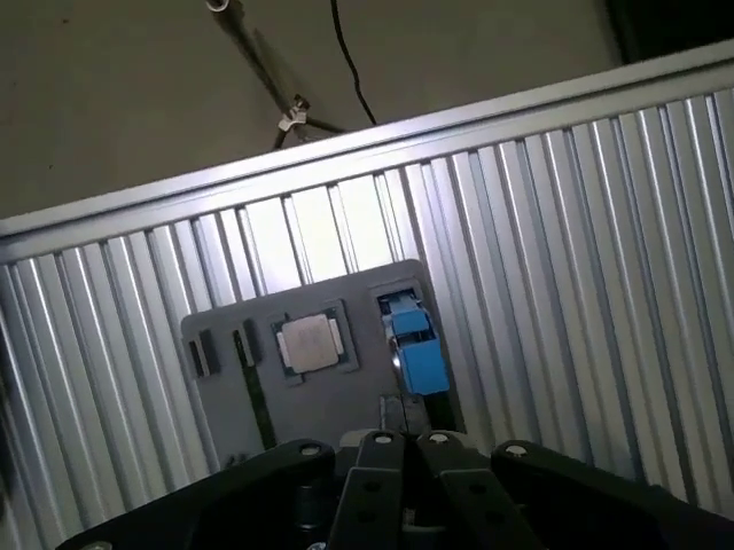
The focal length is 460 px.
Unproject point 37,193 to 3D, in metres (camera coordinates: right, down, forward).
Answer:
(-0.873, -0.231, 1.183)

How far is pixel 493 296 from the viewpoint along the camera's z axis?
0.38m

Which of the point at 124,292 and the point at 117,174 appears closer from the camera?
the point at 124,292

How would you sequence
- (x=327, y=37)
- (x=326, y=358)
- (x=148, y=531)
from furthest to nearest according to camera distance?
(x=327, y=37), (x=326, y=358), (x=148, y=531)

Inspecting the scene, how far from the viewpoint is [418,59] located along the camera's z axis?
1145 millimetres

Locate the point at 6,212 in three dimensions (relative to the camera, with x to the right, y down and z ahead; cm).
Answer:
(-96.1, -18.1, 119.0)

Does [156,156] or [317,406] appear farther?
[156,156]

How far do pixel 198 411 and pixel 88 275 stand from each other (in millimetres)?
148

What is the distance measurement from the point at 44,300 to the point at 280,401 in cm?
21.9

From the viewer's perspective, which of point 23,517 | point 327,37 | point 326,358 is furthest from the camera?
point 327,37

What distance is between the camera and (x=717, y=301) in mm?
377

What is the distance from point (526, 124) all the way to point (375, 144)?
0.411 ft

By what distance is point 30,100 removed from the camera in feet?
3.82

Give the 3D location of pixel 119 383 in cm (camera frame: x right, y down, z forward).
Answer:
(-21.2, 8.8, 38.5)

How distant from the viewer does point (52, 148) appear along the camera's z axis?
117.4cm

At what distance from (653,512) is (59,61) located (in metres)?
1.50

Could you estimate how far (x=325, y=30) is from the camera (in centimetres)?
113.6

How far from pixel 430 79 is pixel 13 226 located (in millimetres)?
1010

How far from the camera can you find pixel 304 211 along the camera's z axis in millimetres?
374

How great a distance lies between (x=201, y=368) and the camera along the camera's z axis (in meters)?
0.36

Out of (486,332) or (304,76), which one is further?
(304,76)

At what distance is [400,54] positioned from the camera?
3.756 ft

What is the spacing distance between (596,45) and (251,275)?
3.901 ft
